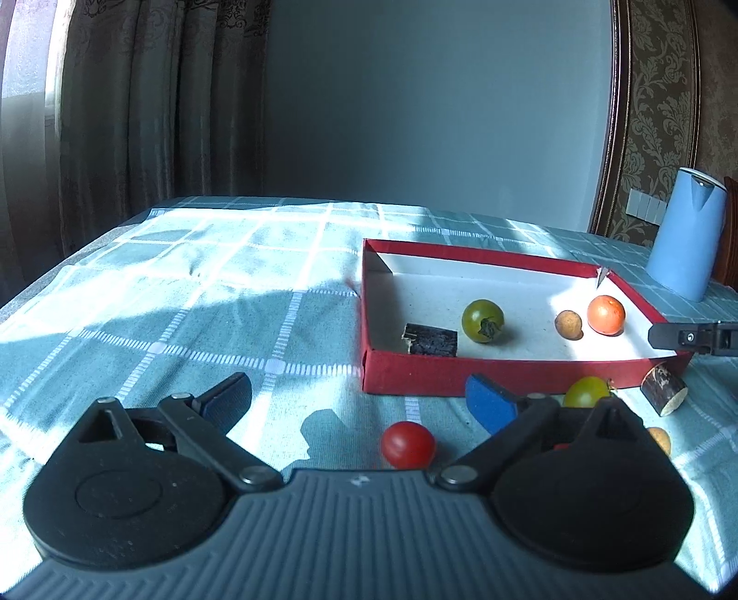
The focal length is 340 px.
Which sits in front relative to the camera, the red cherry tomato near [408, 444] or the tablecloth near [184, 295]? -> the red cherry tomato
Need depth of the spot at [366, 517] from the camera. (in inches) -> about 1.9 in
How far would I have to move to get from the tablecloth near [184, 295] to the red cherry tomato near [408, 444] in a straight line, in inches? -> about 9.1 in
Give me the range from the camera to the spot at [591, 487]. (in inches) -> about 1.9 in
